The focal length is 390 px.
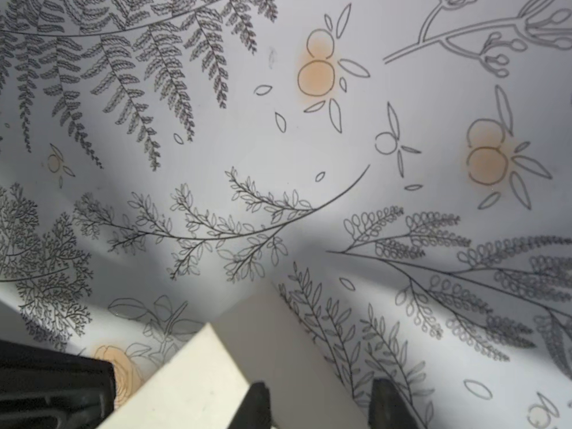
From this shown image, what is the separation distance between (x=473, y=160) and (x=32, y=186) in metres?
0.19

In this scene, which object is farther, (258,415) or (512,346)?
(512,346)

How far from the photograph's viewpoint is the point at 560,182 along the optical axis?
0.319 feet

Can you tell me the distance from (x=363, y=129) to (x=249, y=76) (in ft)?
0.14

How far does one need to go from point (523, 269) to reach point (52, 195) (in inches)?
7.33

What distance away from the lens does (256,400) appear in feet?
0.30

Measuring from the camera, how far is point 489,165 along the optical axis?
0.342ft

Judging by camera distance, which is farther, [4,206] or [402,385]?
[4,206]

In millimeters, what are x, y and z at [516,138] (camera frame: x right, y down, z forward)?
(63, -20, 100)

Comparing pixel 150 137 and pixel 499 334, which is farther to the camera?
pixel 150 137

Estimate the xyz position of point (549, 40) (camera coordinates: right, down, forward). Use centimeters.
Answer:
(7.0, -4.3, 9.4)

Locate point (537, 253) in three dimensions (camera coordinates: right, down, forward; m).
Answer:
(0.069, 0.010, 0.102)

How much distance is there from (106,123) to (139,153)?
0.067 ft

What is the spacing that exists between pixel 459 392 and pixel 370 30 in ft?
0.34

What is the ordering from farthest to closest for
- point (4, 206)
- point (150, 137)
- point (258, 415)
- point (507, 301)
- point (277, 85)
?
point (4, 206)
point (150, 137)
point (277, 85)
point (507, 301)
point (258, 415)

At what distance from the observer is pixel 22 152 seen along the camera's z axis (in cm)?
18.6

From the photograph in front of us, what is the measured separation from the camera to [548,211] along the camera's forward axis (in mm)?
100

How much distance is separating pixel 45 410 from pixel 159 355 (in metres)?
0.04

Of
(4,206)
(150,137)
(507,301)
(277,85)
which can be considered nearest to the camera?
(507,301)

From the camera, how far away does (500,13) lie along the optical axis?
98mm

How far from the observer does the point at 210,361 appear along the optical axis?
11.1cm

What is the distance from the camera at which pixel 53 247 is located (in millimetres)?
185

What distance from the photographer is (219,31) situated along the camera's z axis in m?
0.14
